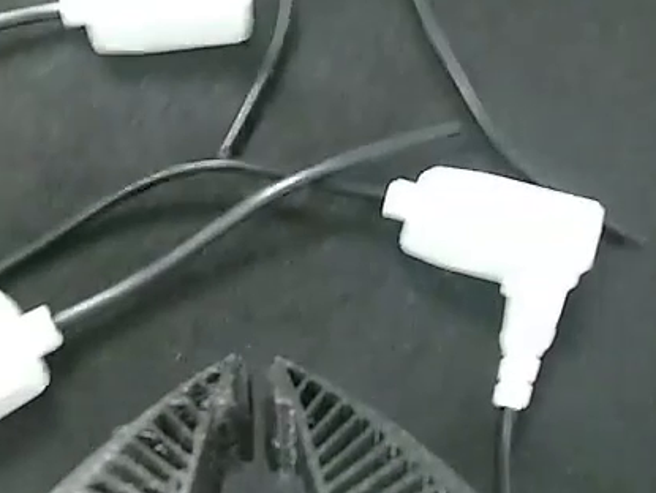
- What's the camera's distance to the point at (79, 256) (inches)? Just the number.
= 8.1
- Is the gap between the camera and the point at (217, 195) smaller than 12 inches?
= Yes
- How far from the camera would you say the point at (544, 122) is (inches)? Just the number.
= 9.3
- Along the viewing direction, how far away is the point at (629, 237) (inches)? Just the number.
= 8.8
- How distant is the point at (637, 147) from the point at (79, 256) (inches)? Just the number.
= 7.0
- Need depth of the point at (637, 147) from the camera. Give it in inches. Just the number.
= 9.3
